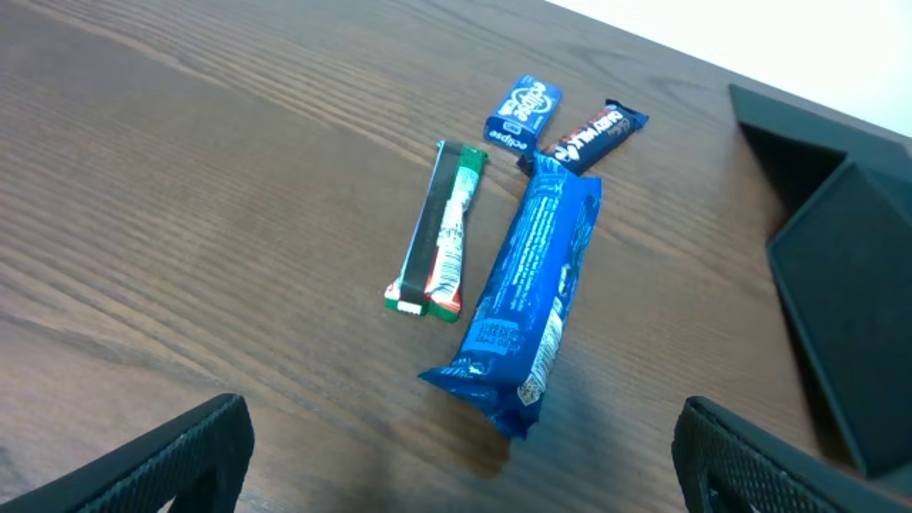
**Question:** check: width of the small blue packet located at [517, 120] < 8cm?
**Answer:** yes

